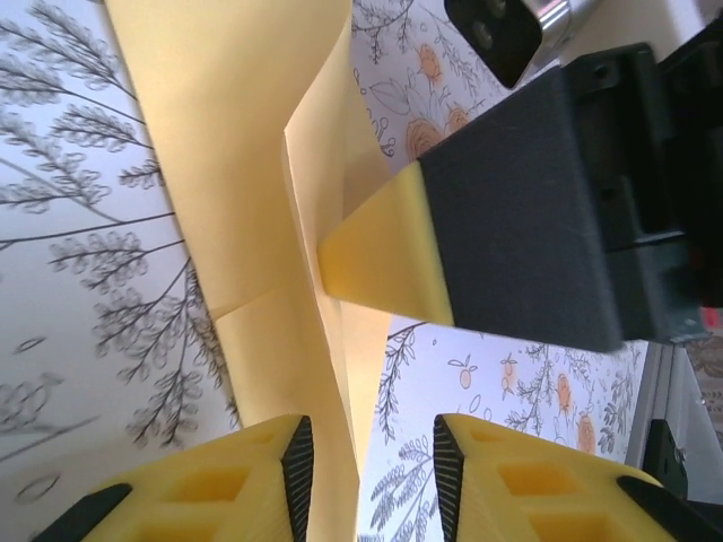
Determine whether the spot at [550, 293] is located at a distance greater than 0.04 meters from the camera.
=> Yes
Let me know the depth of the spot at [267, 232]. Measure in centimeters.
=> Looks like 12.9 centimeters.
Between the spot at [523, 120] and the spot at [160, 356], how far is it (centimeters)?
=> I'd say 9.6 centimeters.
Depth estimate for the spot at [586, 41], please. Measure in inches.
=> It's roughly 5.3 inches from the lens.
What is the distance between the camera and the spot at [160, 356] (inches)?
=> Somewhere near 4.1 inches.
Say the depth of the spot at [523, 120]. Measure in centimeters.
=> 8.8 centimeters.
